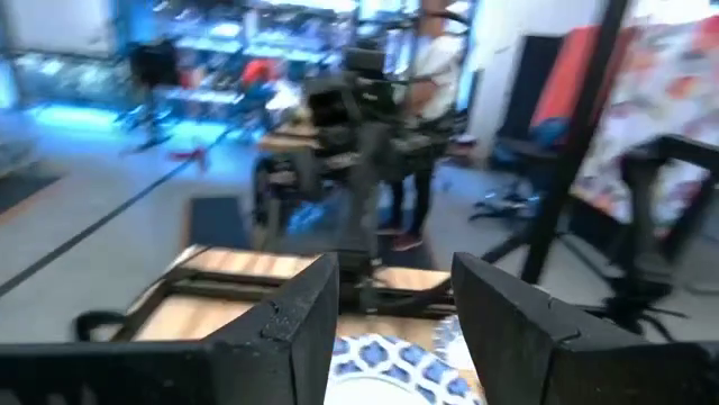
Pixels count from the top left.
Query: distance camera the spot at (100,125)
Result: 15.7 feet
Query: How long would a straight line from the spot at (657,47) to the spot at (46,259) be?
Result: 15.5 feet
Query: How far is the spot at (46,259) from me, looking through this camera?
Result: 7.3 feet
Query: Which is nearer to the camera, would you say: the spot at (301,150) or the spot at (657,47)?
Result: The spot at (301,150)
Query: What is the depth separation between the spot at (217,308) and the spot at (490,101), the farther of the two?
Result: 14.4 feet
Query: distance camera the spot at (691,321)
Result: 8.6 feet
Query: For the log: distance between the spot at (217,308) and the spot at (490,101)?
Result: 16.8 feet
